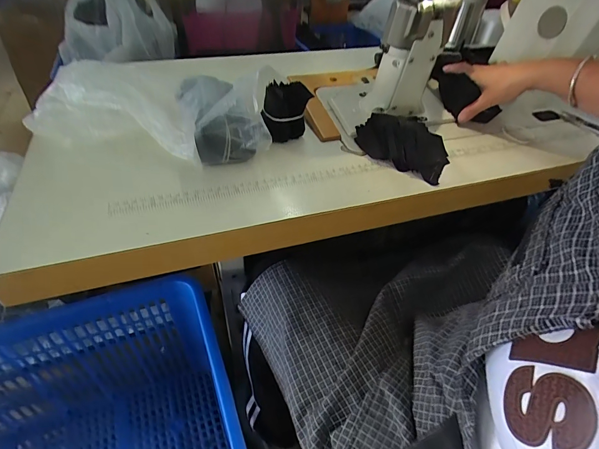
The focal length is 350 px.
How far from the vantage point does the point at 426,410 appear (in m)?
0.348

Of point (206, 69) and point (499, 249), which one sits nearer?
point (499, 249)

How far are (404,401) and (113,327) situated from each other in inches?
18.56

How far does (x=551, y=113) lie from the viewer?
2.131 feet

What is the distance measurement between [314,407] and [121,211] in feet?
1.038

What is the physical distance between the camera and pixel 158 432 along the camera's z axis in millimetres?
670

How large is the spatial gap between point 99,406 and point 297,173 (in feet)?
2.057

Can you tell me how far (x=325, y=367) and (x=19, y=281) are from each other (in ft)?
1.099

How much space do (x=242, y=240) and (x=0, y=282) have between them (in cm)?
23.3

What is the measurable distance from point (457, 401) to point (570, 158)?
1.381ft

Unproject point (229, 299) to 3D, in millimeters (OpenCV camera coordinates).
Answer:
(-131, 140, 656)

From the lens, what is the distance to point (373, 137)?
518 mm

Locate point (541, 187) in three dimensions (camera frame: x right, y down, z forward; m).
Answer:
(0.369, -0.056, 0.534)

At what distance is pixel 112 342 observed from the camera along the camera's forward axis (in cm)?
59.2

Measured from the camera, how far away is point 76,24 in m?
1.265

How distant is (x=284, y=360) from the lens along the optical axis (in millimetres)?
443

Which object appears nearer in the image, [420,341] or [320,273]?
[420,341]

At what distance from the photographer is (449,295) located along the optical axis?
589mm

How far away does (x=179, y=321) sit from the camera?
0.646 metres

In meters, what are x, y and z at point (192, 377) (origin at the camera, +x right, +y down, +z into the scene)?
(-0.229, 0.327, 0.745)

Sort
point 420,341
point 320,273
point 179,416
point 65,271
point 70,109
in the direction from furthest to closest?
1. point 179,416
2. point 320,273
3. point 70,109
4. point 420,341
5. point 65,271

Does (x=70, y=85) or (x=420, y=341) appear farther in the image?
(x=70, y=85)

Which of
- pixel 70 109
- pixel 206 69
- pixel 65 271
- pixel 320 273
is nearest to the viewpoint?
pixel 65 271
